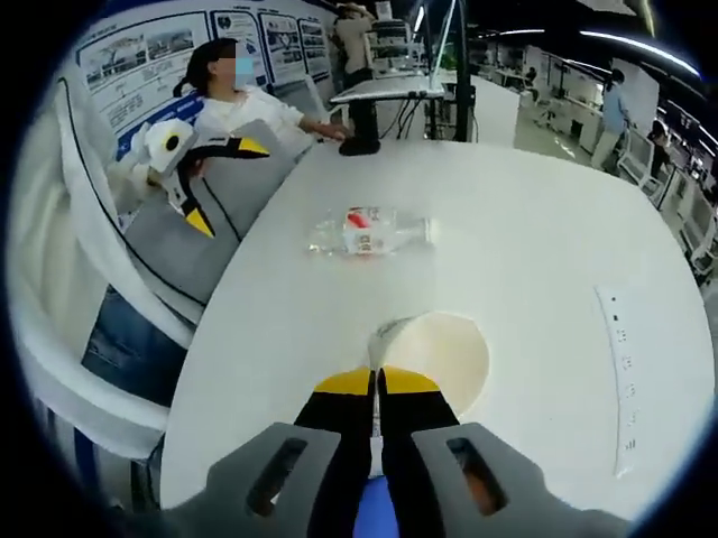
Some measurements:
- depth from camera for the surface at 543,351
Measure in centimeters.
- Approximately 19.7 centimeters.
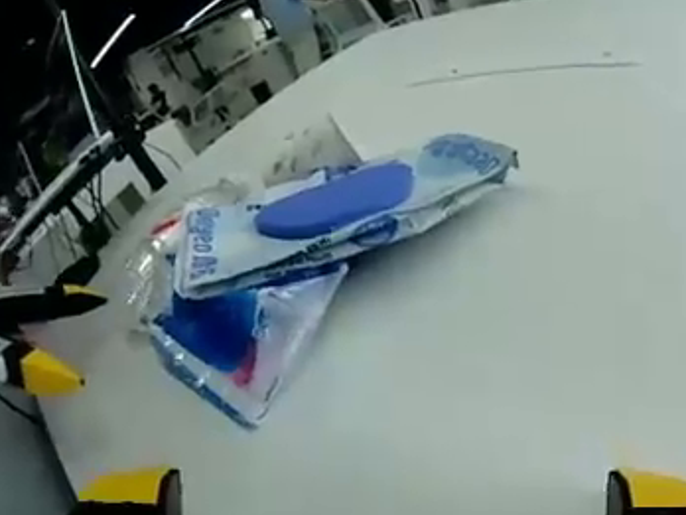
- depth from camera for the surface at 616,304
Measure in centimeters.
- Approximately 15.3 centimeters.
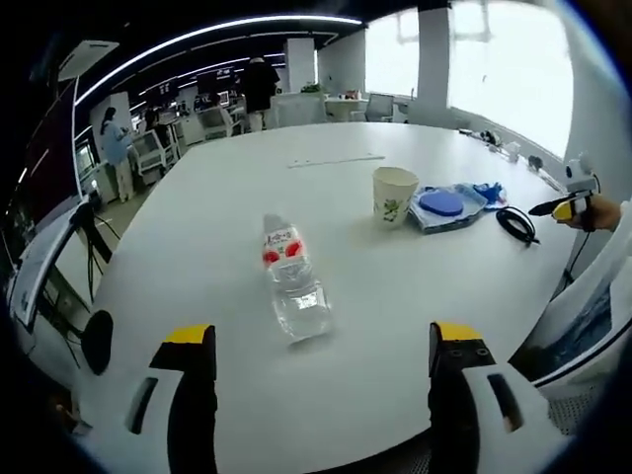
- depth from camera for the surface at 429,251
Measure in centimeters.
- Approximately 28.0 centimeters.
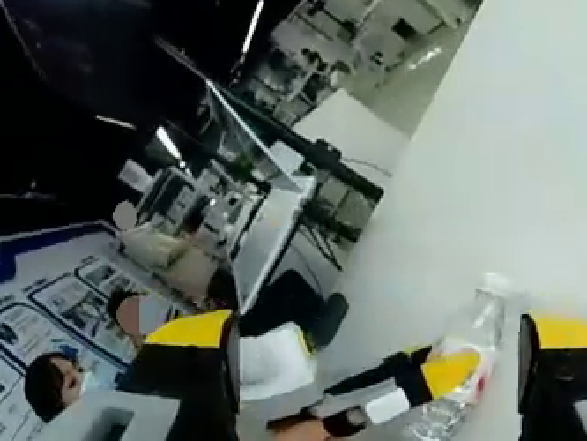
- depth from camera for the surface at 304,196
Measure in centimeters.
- Approximately 60.9 centimeters.
